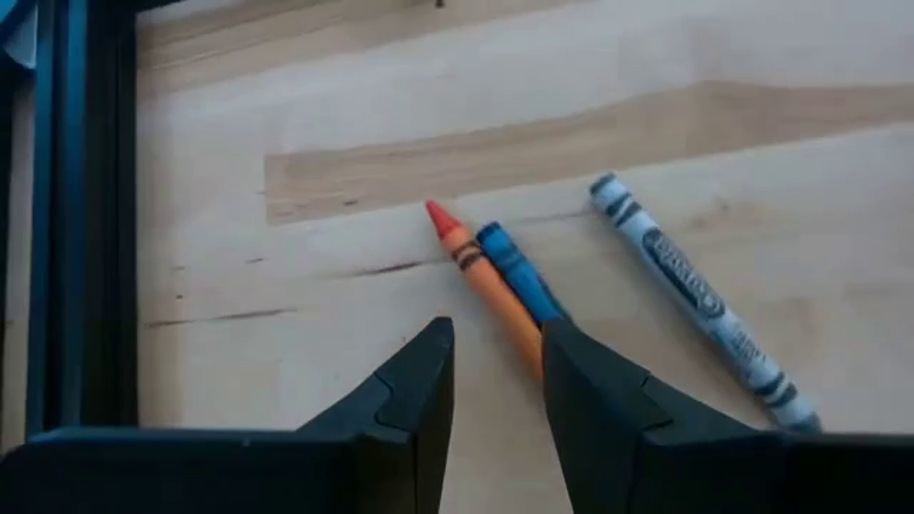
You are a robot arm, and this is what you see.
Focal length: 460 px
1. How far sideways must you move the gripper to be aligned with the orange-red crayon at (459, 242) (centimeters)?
1.1 centimeters to the left.
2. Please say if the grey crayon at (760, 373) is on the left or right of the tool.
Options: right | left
right
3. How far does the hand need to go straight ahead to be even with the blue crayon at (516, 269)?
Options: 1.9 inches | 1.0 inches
1.0 inches
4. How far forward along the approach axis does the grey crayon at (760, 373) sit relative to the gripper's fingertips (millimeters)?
5 millimeters.
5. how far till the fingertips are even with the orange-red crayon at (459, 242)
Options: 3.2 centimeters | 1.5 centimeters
3.2 centimeters
